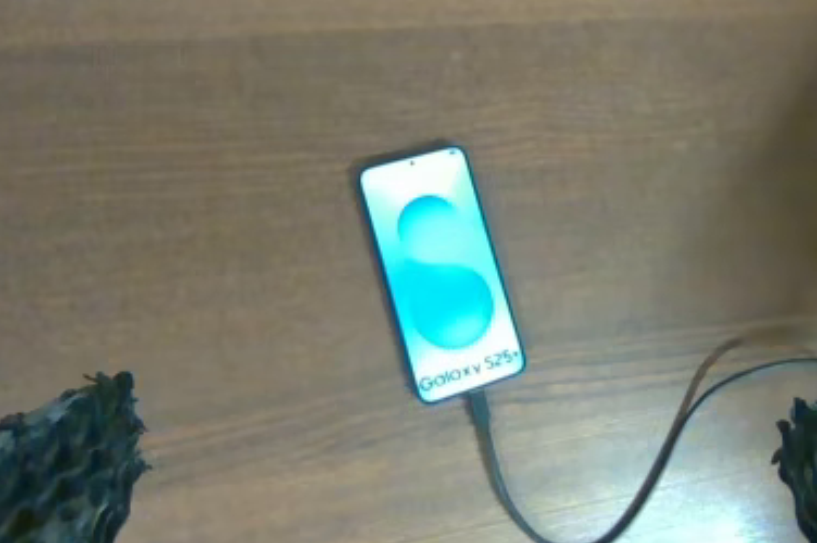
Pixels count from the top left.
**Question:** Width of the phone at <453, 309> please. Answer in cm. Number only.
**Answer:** 7.4

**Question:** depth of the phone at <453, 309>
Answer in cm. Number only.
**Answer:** 46.2

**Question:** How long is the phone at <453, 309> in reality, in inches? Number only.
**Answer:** 6.2

